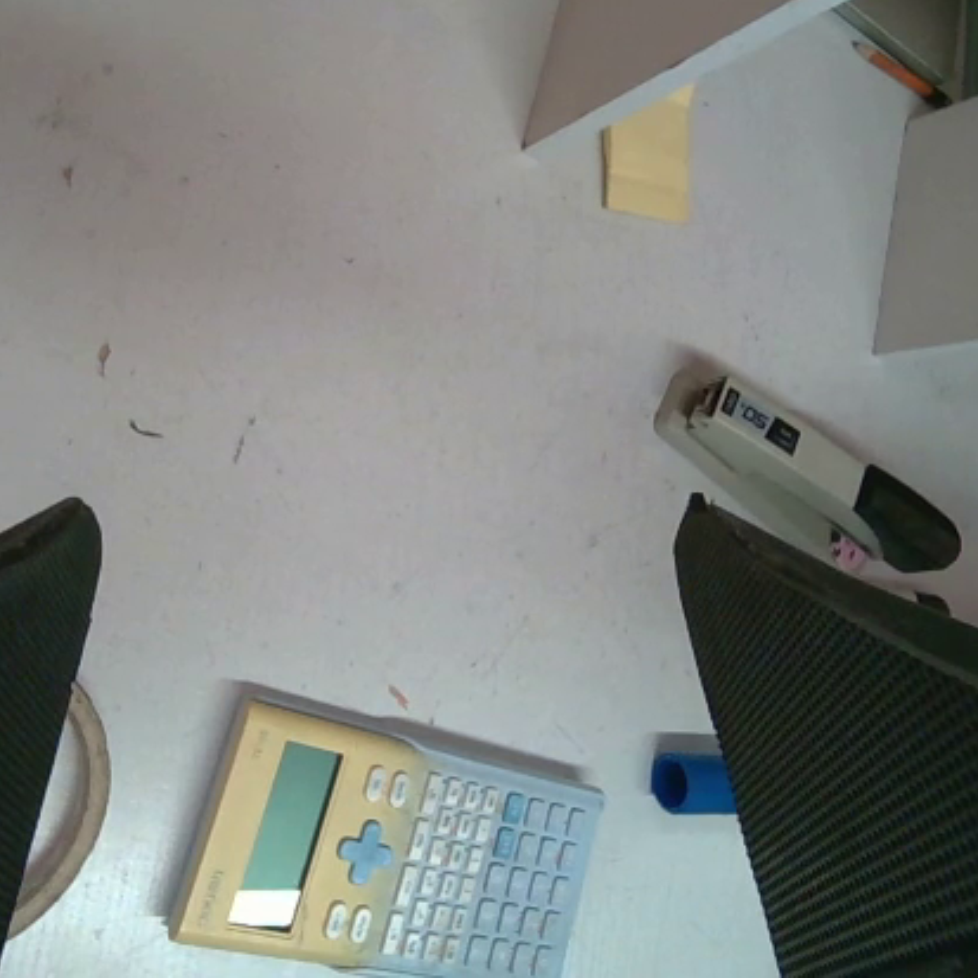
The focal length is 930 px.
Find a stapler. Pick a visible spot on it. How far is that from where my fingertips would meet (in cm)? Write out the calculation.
Where the fingertips would meet: pixel (384, 520), depth ≈ 14.9 cm
Stapler: pixel (803, 486), depth ≈ 41.4 cm
Forward = object depth - fingertip depth = 41.4 - 14.9 = 26.5 cm
Right of the fingertips ≈ 18.4 cm
Down from the fingertips ≈ 1.7 cm
Distance = sqrt(forward^2 + right^2 + down^2) = sqrt(26.5^2 + 18.4^2 + 1.7^2) = 32.3 cm
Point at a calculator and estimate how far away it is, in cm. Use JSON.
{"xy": [361, 846], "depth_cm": 32.4}
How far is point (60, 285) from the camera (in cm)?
30.8
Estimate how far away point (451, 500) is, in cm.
37.2
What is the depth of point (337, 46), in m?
0.365
